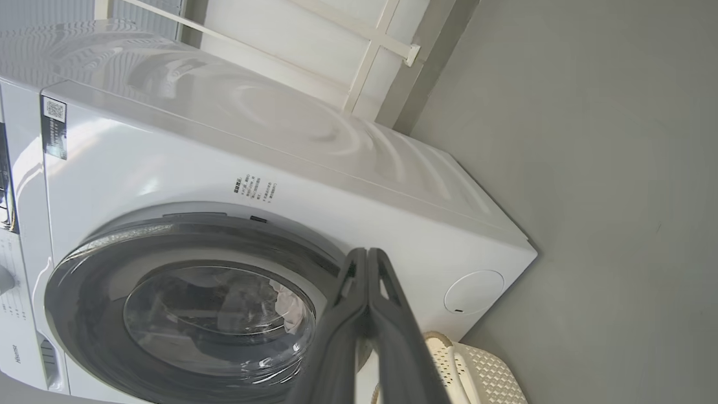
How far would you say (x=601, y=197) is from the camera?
1.399ft

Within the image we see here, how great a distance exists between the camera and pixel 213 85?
0.469 m

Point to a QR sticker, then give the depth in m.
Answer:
(56, 113), 0.290 m

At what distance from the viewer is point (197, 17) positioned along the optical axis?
0.890 m

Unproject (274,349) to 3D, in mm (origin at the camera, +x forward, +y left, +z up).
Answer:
(568, 155, -272)

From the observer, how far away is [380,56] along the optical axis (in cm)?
100.5

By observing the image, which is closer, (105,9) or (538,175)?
(538,175)

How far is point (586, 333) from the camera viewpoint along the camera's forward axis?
395 mm

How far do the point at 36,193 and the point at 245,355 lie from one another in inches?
15.88

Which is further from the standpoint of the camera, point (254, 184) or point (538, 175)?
point (538, 175)

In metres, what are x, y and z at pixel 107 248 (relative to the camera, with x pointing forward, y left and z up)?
(0.325, 0.269, -0.050)

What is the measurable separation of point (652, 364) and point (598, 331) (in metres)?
0.066

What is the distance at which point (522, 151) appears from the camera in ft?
1.931

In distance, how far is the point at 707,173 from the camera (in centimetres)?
31.8

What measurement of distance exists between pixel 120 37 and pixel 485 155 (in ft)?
2.288

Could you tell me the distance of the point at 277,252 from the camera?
356 millimetres

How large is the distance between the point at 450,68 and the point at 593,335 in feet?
2.629

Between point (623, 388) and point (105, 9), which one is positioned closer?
point (623, 388)
